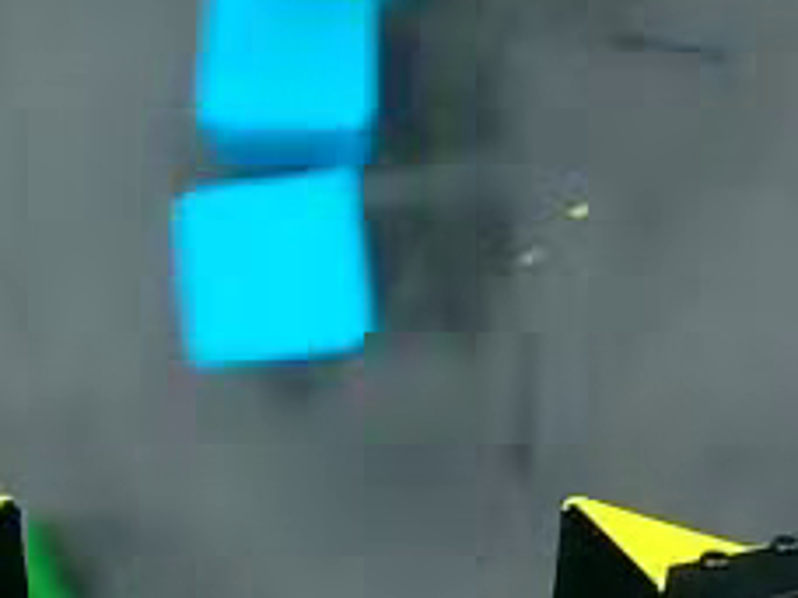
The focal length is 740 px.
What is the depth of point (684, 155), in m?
0.159
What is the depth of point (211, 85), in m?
0.132
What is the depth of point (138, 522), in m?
0.146
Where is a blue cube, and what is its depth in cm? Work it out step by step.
Position in the image: (274, 257)
Endpoints: (178, 280), (369, 259)
Span in the image = sqrt((369 - 178)**2 + (280 - 259)**2) = 192 px
Physical span ~ 3.3 cm
Depth = focal length * physical span / span in the image = 740 * 3.3 / 192 = 12.7 cm
